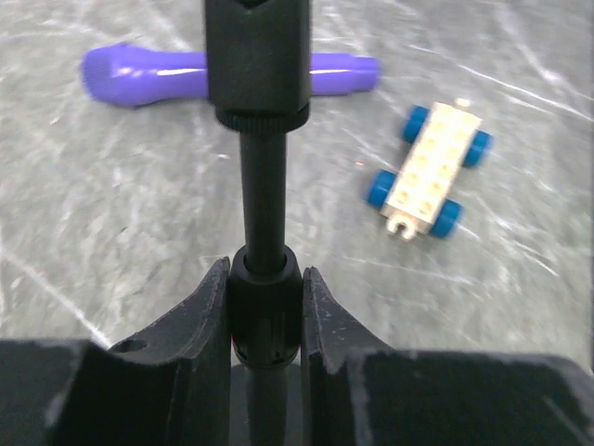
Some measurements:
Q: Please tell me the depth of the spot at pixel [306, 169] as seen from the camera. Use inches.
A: Approx. 12.3 in
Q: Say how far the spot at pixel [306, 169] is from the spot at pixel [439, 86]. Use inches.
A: Approx. 5.5 in
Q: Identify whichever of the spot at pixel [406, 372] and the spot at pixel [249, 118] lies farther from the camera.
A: The spot at pixel [249, 118]
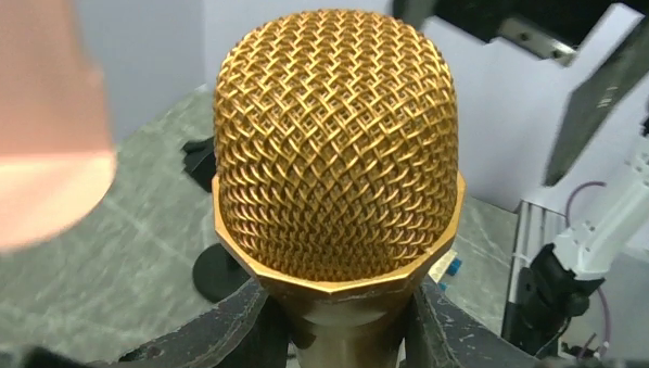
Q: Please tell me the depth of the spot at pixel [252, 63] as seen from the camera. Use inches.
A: Approx. 3.4 in
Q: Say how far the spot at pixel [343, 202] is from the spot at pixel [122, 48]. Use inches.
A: Approx. 31.6 in
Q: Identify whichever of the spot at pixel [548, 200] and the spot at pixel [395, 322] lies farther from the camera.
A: The spot at pixel [548, 200]
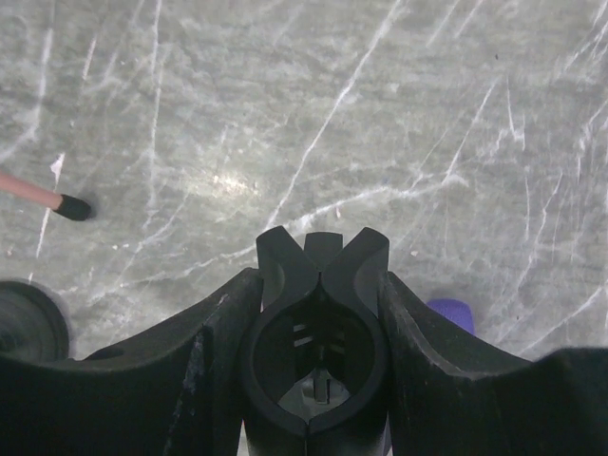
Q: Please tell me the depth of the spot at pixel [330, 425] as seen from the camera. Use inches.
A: Approx. 3.9 in
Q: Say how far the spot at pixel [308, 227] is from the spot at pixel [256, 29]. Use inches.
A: Approx. 7.3 in
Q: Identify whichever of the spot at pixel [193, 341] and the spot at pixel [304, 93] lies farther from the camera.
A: The spot at pixel [304, 93]
